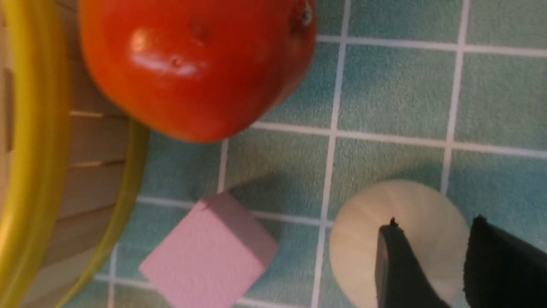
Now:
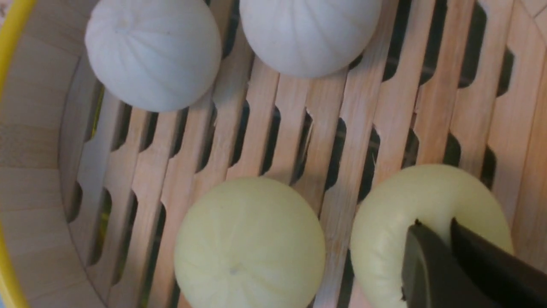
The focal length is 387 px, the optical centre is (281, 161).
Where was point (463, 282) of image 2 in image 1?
on the gripper
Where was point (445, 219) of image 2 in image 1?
moved
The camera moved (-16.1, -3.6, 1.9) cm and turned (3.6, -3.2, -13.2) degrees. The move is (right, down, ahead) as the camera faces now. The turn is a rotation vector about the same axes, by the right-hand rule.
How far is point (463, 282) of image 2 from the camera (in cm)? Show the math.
In image 1: it moves with the camera, so can't triangulate
Depth ≈ 8.2 cm
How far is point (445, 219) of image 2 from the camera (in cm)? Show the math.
In image 1: it moved, so can't triangulate
Depth ≈ 10.8 cm
